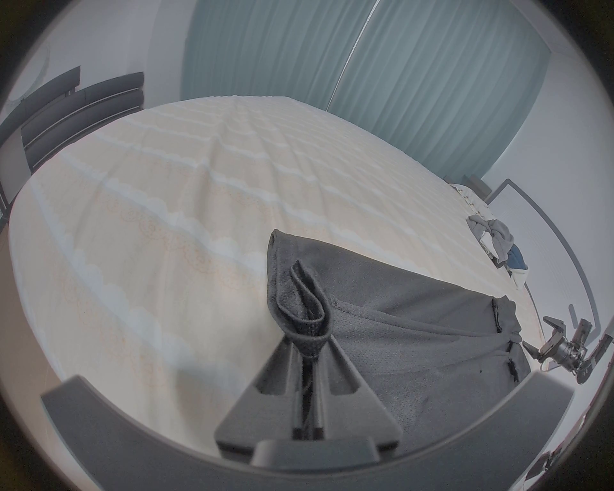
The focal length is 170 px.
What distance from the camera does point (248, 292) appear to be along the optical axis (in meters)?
0.106

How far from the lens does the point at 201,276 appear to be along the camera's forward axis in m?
0.099

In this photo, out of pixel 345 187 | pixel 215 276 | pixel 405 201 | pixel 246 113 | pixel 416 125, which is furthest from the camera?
pixel 416 125

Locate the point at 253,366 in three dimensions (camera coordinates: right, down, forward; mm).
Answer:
(-29, 68, 79)

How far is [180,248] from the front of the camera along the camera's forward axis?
0.337ft

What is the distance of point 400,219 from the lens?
24.7 cm

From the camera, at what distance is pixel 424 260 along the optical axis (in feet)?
0.665

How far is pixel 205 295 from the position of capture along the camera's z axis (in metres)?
0.093

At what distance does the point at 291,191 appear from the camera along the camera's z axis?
0.189 meters

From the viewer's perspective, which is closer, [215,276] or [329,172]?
[215,276]

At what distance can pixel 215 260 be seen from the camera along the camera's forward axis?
0.110 m

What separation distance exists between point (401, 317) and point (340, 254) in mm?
80

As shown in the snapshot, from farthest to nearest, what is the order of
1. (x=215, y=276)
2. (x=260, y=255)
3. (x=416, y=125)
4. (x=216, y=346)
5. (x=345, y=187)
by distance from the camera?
(x=416, y=125) > (x=345, y=187) > (x=260, y=255) > (x=215, y=276) > (x=216, y=346)

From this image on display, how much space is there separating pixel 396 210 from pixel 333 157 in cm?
16.5

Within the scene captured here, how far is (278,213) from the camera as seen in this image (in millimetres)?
160

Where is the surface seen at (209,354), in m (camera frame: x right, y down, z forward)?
(-0.053, 0.060, 0.074)

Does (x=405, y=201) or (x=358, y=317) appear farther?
(x=405, y=201)

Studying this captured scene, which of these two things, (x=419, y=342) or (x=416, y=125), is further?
(x=416, y=125)

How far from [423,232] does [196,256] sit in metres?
0.322

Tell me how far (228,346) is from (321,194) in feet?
0.612

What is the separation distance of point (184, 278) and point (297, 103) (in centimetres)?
116.6

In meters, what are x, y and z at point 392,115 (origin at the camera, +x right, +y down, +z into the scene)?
(0.729, -1.090, 1.061)

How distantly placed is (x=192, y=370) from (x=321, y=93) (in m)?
1.677
